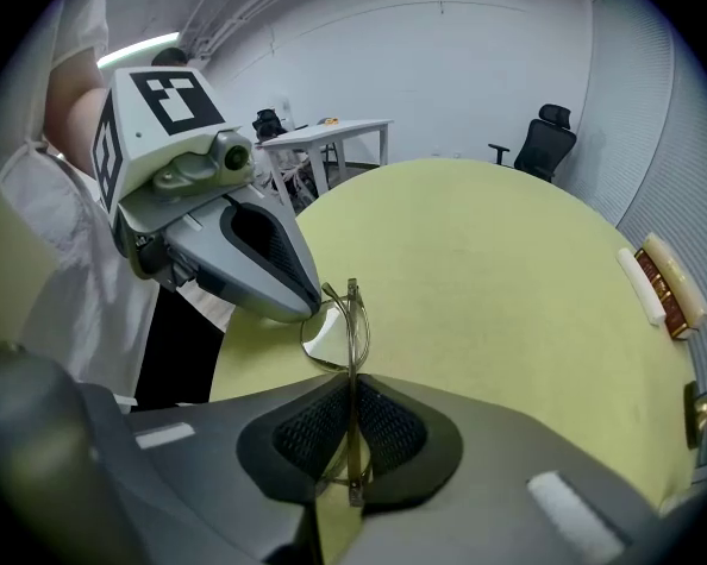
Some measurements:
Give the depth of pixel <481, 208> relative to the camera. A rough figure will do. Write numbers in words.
Ten inches.
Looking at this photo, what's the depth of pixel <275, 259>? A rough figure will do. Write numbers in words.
Five inches.
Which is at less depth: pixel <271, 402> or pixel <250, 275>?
Pixel <271, 402>.
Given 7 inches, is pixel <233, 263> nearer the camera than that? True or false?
True.
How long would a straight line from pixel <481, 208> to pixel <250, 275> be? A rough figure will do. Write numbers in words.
Thirteen inches.
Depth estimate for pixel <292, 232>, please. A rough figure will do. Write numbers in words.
Six inches.
